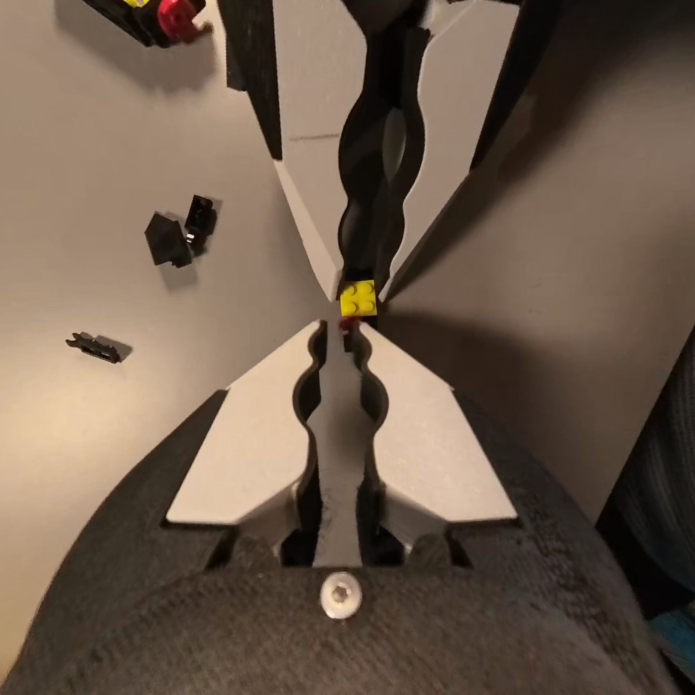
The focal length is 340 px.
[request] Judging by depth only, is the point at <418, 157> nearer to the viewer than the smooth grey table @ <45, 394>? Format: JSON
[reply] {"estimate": true}
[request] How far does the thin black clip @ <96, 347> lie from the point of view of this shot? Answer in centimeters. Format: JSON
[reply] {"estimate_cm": 15.4}
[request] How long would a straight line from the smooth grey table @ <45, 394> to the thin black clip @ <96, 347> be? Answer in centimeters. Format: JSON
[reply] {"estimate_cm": 3.6}
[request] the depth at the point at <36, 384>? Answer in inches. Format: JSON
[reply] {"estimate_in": 6.3}
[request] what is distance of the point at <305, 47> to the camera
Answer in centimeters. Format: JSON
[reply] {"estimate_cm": 9.5}
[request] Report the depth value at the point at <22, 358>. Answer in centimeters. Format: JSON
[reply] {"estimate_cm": 15.8}
